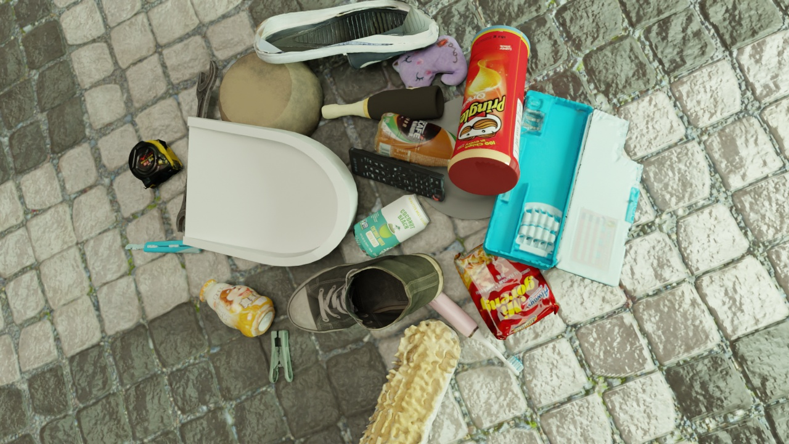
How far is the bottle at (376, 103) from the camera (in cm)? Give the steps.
Edges: (321, 112), (445, 101)
Physical size parallel to the image plane ≈ 18.0 cm
Size in pixels = sqrt((445 - 321)^2 + (112 - 101)^2) = 124 px
Focal length ≈ 570 px
Depth = focal length * physical size / size in pixels = 570 * 18.0 / 124 = 82.7 cm
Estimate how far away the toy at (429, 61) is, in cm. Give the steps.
Edges: (403, 82), (463, 53)
Physical size parallel to the image plane ≈ 9.7 cm
Size in pixels = sqrt((463 - 403)^2 + (82 - 53)^2) = 67 px
Depth = focal length * physical size / size in pixels = 570 * 9.7 / 67 = 82.5 cm
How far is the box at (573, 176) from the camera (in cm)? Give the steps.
Edges: (586, 104), (543, 269)
Physical size parallel to the image plane ≈ 22.3 cm
Size in pixels = sqrt((586 - 543)^2 + (269 - 104)^2) = 171 px
Depth = focal length * physical size / size in pixels = 570 * 22.3 / 171 = 74.3 cm
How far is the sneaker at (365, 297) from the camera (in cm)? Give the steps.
Edges: (287, 312), (443, 279)
Physical size parallel to the image plane ≈ 21.0 cm
Size in pixels = sqrt((443 - 287)^2 + (312 - 279)^2) = 159 px
Depth = focal length * physical size / size in pixels = 570 * 21.0 / 159 = 75.3 cm
